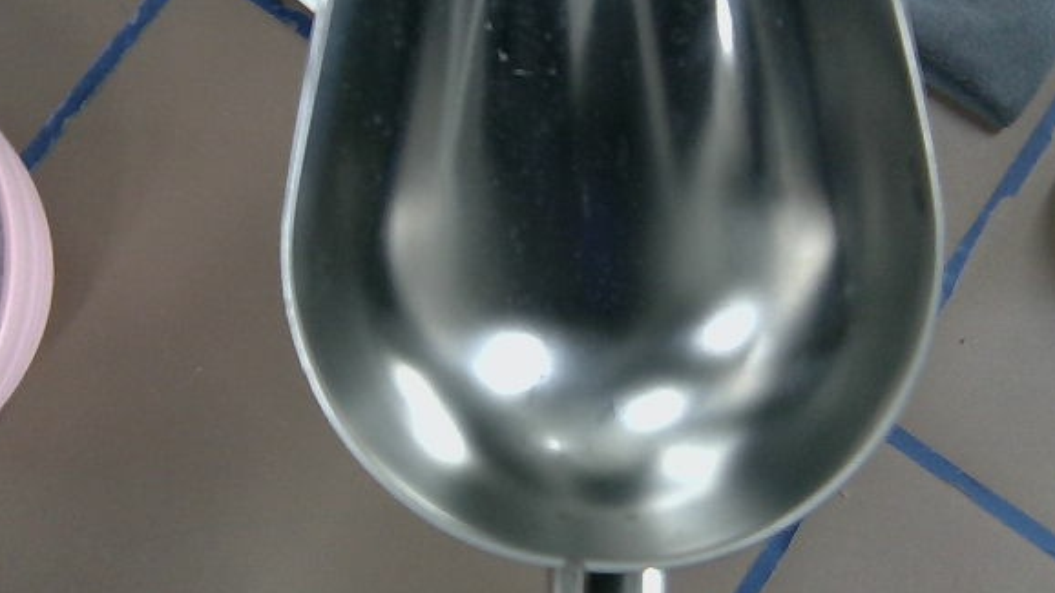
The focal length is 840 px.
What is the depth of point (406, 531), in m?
0.391
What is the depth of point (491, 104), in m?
0.157
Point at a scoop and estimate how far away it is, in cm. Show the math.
Position in the image: (612, 216)
Endpoints: (283, 260), (937, 260)
Apparent size = 937 - 283 = 654 px
Physical size: about 11.3 cm
Distance = focal length * physical size / apparent size = 840 * 11.3 / 654 = 14.5 cm
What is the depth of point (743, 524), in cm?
13.6
